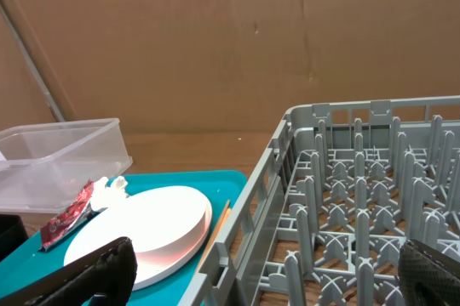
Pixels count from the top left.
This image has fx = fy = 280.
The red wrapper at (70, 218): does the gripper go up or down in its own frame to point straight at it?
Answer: It's down in the gripper's frame.
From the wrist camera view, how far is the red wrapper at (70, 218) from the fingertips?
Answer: About 442 mm straight-line.
